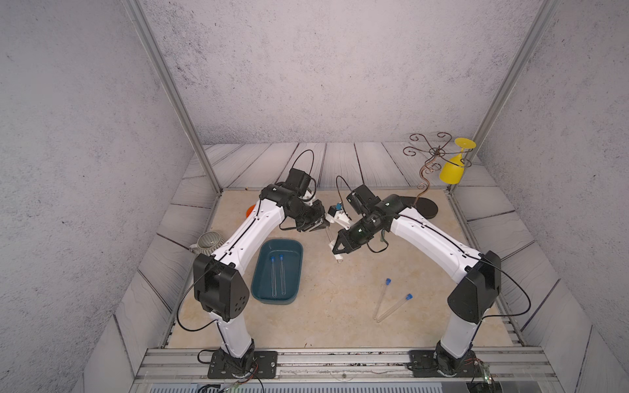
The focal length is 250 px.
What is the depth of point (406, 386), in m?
0.710
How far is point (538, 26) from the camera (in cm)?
74.3
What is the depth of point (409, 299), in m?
0.877
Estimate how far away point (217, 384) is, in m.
0.720
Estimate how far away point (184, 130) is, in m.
0.986
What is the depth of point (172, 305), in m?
0.903
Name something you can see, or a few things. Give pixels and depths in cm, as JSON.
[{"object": "teal plastic tray", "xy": [277, 273], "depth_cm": 93.7}, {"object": "black metal cup stand", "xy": [436, 156], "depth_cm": 92.3}, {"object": "yellow plastic goblet", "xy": [451, 172], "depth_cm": 99.2}, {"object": "aluminium front rail", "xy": [509, 369], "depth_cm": 73.8}]
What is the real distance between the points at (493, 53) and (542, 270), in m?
0.718
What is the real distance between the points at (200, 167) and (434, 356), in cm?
116.0
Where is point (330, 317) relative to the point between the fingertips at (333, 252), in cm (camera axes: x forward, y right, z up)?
7.1, -0.7, -23.3
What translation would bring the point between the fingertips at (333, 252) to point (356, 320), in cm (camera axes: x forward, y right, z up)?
6.6, 8.1, -24.0
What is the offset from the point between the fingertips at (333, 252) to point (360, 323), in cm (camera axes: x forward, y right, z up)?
5.9, 9.6, -24.8
